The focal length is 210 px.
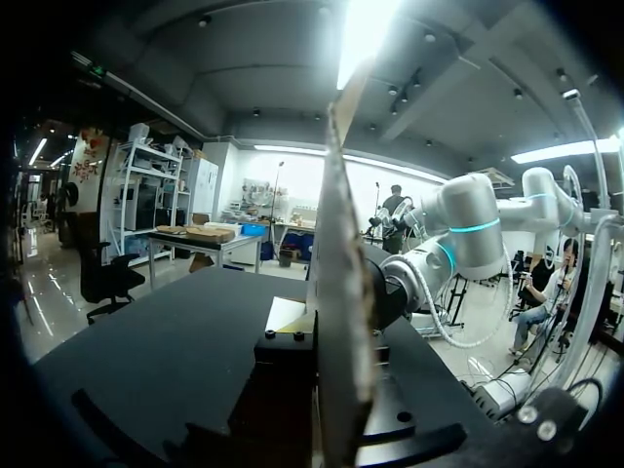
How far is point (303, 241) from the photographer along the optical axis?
4.140m

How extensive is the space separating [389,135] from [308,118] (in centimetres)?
181.0

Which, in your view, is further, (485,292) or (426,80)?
(485,292)

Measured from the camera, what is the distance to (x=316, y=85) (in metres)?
2.738

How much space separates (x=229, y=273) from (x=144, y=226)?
2551 mm

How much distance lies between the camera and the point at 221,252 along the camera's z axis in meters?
1.257

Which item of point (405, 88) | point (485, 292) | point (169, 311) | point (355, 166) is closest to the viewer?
point (169, 311)

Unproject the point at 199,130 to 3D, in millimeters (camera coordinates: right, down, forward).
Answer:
(-2534, -2315, 3258)

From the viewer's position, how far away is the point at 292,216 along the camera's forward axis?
15.329ft

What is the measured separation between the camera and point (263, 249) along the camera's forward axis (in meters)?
3.990

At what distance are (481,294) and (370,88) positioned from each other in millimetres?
4273

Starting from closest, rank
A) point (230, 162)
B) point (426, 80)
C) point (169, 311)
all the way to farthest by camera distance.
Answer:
1. point (169, 311)
2. point (426, 80)
3. point (230, 162)

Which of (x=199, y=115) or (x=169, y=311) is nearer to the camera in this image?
(x=169, y=311)

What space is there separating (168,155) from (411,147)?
4950mm

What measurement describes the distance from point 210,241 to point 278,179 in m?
3.706

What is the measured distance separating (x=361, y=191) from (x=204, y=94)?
4.099m

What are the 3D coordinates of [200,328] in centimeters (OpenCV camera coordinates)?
(-24.4, 17.6, 33.5)

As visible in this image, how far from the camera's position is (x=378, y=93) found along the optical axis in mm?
2713

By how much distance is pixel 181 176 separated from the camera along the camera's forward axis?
117.00 inches

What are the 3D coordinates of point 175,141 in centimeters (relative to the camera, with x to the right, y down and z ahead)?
(-238.8, -163.8, 245.4)

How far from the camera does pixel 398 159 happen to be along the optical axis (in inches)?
166.26

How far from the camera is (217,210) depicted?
4029 mm

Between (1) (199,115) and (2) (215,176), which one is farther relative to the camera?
(2) (215,176)
